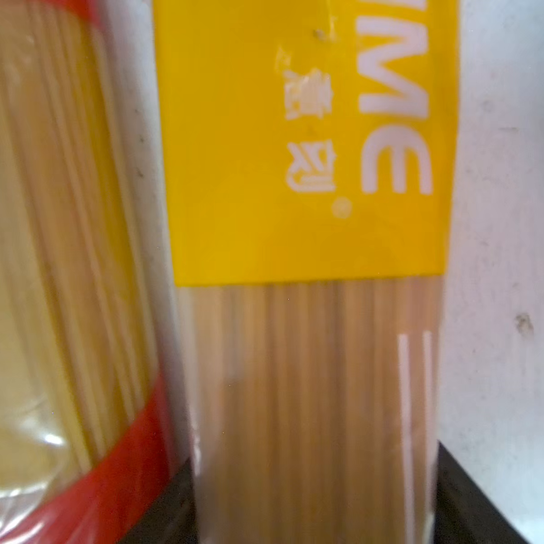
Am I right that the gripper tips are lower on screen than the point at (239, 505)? no
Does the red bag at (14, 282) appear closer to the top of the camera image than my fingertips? yes
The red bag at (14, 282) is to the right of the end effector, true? no
